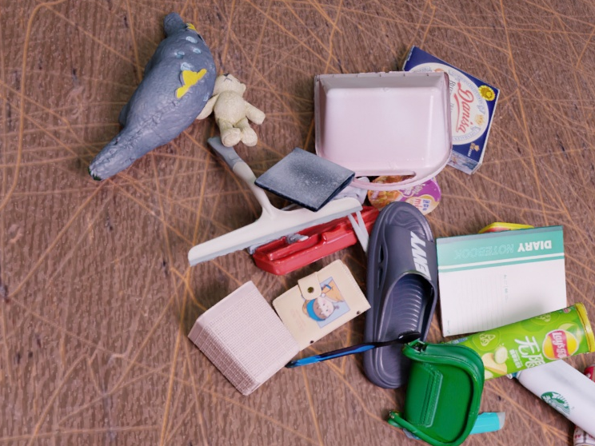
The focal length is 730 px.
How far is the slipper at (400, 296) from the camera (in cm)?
102.6
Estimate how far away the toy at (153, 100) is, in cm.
104.5
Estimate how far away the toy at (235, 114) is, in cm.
108.3
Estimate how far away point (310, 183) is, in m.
0.987
